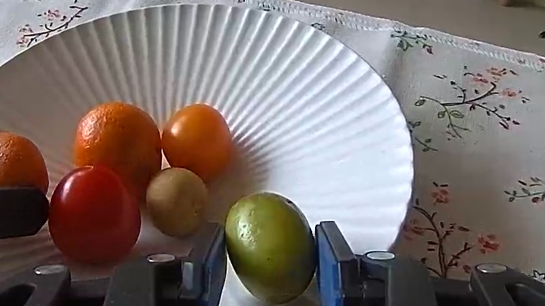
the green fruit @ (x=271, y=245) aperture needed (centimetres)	2.3
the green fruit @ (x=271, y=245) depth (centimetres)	12.9
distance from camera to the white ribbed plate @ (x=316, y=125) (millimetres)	226
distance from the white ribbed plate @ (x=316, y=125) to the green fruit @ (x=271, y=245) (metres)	0.104
